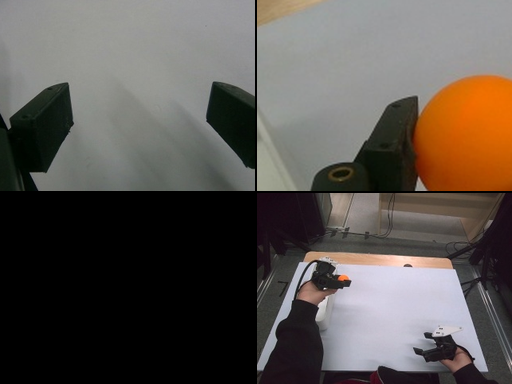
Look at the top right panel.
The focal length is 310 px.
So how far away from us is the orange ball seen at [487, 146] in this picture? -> Approximately 76 millimetres.
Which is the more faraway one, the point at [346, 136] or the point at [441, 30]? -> The point at [441, 30].
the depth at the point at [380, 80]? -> Approximately 279 millimetres.
